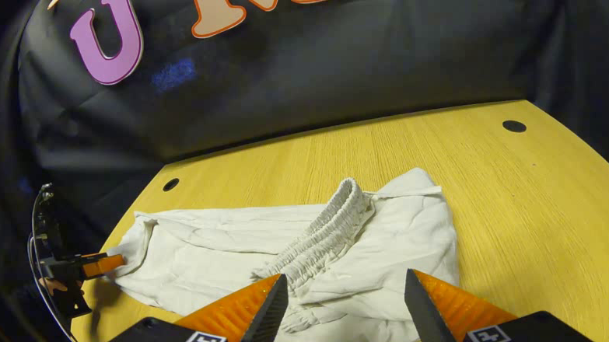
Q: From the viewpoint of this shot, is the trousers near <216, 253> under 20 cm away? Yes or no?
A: No
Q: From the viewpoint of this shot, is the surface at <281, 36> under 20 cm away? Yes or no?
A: No
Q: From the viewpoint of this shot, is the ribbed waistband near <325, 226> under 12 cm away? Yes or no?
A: No
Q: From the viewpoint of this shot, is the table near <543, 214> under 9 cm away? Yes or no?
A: No
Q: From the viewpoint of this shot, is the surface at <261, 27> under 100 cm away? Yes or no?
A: Yes
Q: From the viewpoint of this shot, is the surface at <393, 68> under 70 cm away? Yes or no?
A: Yes
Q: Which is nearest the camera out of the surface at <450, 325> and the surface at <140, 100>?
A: The surface at <450, 325>
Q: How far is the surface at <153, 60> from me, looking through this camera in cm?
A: 44.8 cm
